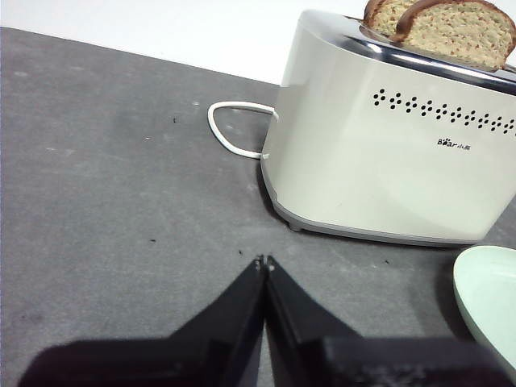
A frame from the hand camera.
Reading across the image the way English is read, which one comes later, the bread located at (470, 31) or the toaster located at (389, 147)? The bread.
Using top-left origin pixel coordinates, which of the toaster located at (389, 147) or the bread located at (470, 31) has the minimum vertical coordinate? The bread.
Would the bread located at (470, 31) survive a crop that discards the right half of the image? No.
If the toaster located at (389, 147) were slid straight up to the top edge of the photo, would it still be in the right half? Yes.
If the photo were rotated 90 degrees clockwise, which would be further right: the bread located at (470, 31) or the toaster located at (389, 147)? The bread.
